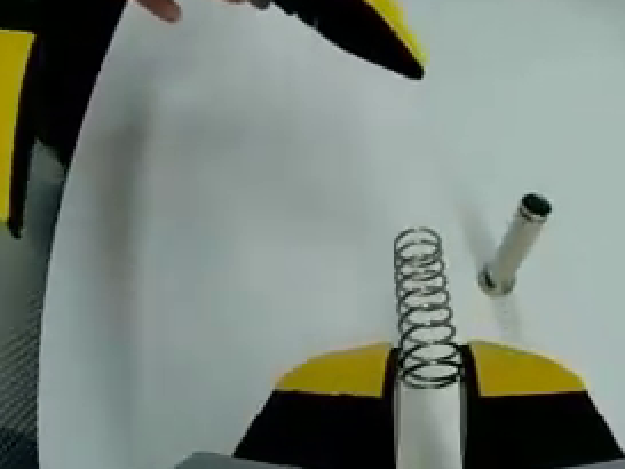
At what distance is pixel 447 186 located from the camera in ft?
0.790

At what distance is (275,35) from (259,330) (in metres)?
0.214

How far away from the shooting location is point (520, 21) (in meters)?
0.335

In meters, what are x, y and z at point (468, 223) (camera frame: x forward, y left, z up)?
(0.227, -0.075, 0.005)

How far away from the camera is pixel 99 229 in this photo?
0.230m

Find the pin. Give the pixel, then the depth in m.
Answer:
(513,243), 0.175 m

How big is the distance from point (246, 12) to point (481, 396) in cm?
33.1

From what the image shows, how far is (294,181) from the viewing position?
24.4 cm

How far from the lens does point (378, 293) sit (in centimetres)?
20.9

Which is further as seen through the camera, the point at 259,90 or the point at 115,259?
the point at 259,90

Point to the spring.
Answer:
[422, 289]

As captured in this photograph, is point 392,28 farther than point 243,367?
No

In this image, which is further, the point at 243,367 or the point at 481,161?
the point at 481,161

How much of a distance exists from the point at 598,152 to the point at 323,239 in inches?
6.82

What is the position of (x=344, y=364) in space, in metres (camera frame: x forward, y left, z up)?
(0.105, -0.006, -0.029)

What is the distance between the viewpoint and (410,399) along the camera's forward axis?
0.594 feet

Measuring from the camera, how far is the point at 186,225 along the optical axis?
0.758ft

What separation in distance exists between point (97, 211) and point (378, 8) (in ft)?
0.559

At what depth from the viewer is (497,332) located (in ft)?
0.637
